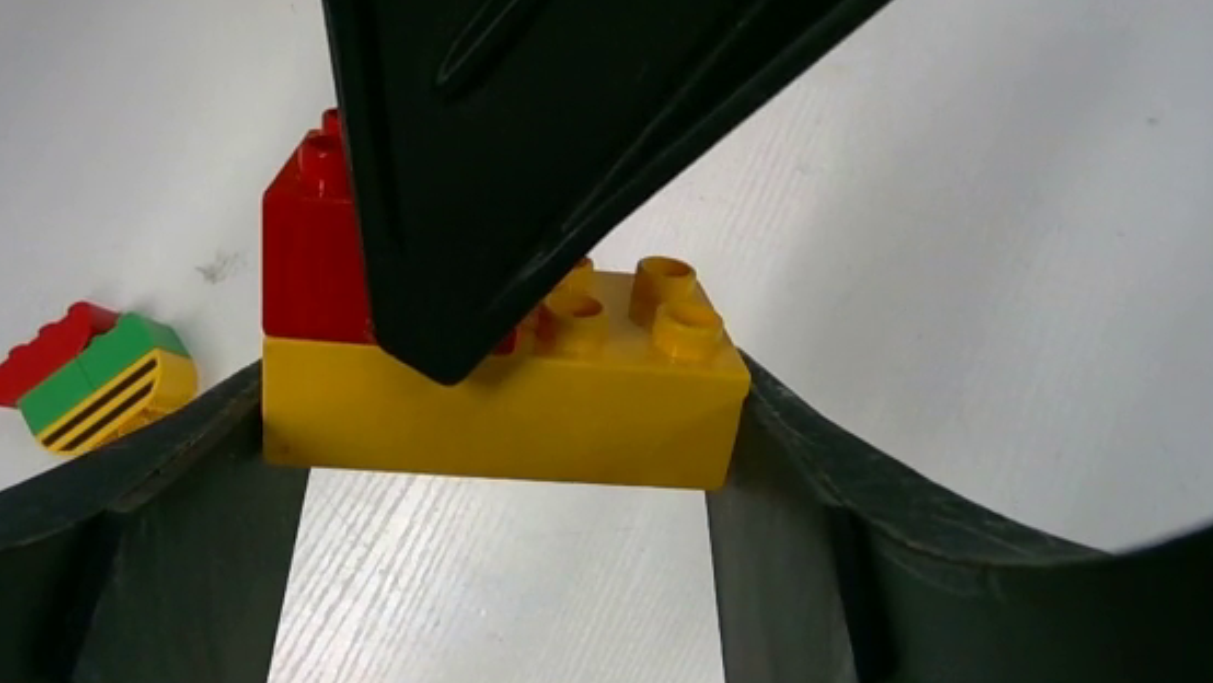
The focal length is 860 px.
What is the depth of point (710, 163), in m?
0.39
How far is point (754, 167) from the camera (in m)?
0.38
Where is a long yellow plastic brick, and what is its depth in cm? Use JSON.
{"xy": [618, 388], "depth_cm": 11.1}
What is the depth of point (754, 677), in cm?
10.4
